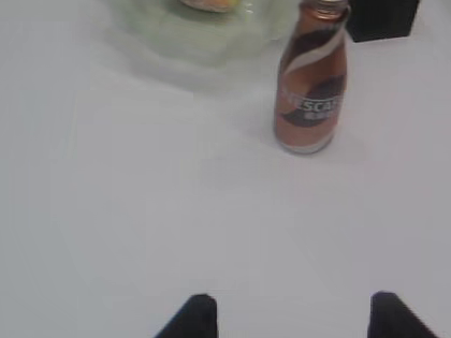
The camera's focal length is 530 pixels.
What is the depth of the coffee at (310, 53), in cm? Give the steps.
Physical span ~ 4.8 cm
Endpoints: (284, 51), (345, 56)
Span in the image = sqrt((345 - 284)**2 + (56 - 51)**2) = 61 px
Depth = focal length * physical span / span in the image = 530 * 4.8 / 61 = 41.7 cm
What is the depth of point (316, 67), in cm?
40.8
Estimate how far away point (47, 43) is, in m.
0.532
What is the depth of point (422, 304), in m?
0.397
